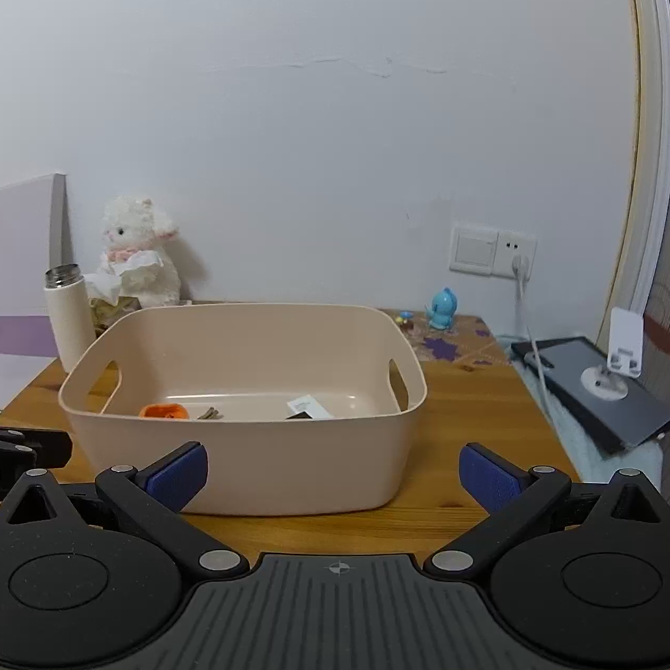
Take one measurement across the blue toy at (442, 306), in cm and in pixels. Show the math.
Real size: about 7.7 cm
Edge pixels: (436, 329), (448, 288)
Size in the image = sqrt((448 - 436)^2 + (329 - 288)^2) = 43 px
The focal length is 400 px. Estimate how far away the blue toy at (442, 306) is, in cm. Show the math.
Depth = focal length * real size / size in the image = 400 * 7.7 / 43 = 71.6 cm
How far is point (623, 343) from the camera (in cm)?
53.3
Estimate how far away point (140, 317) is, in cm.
40.4
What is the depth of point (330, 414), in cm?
43.0
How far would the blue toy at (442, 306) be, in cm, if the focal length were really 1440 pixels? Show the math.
Depth = focal length * real size / size in the image = 1440 * 7.7 / 43 = 257.9 cm
